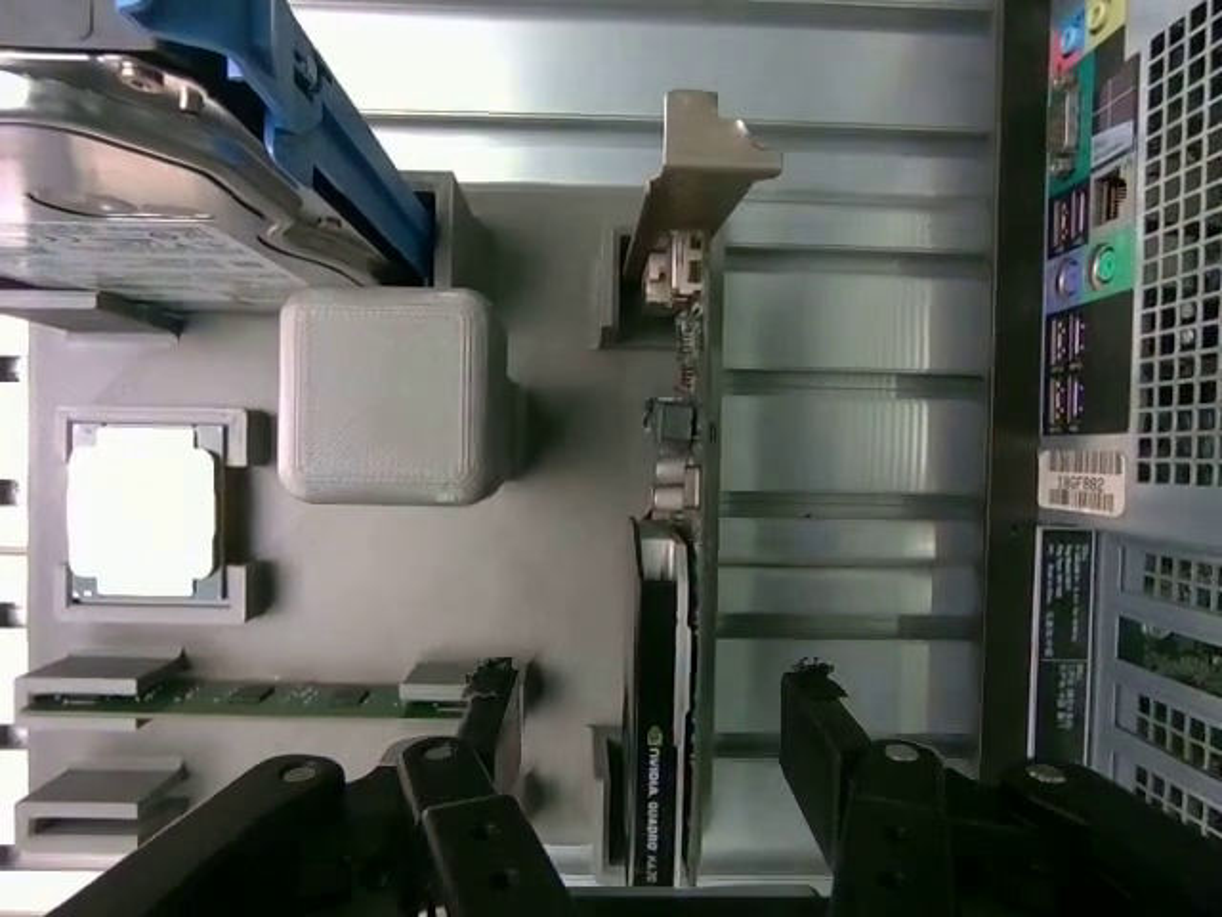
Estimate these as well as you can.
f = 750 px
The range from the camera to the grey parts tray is 24 cm.
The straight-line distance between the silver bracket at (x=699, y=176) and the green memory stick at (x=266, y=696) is 19 cm.
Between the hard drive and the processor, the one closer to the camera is the hard drive.
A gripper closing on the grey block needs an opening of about 3 cm.
